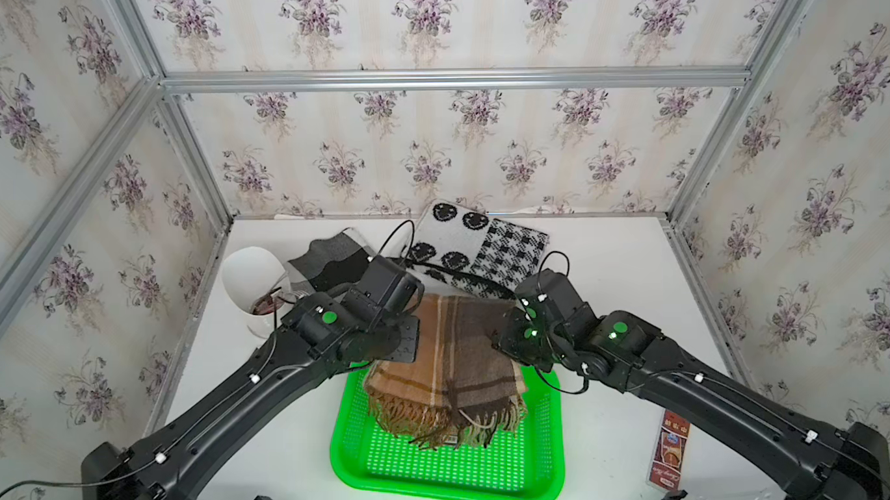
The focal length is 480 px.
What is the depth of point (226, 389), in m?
0.449
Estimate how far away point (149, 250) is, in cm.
96.0
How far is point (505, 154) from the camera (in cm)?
115.4
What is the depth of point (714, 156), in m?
1.111
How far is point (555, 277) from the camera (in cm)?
57.8
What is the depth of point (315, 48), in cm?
94.6
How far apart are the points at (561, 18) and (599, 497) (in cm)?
88.6
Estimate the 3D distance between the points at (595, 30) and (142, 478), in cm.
100.0
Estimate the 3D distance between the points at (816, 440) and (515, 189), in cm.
88.1
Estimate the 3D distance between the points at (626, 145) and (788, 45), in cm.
34.3
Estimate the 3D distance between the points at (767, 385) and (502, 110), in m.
0.793
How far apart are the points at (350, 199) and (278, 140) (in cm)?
22.8
